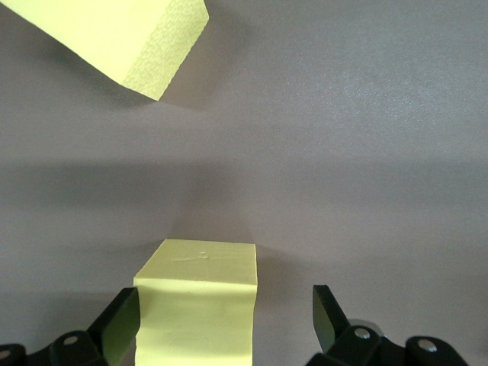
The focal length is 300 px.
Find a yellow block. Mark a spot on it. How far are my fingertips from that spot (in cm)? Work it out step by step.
Where the fingertips would meet: at (226, 291), depth ≈ 16.4 cm
Yellow block: at (197, 286), depth ≈ 14.3 cm
Forward = object depth − fingertip depth = 14.3 − 16.4 = -2.1 cm
Right of the fingertips ≈ -1.3 cm
Down from the fingertips ≈ -1.0 cm
Total distance = √(forward² + right² + down²) = √((-2.1)² + (-1.3)² + (-1.0)²) = 2.7 cm
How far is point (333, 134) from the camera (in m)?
0.190
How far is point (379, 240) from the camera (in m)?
0.201
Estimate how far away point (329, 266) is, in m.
0.204
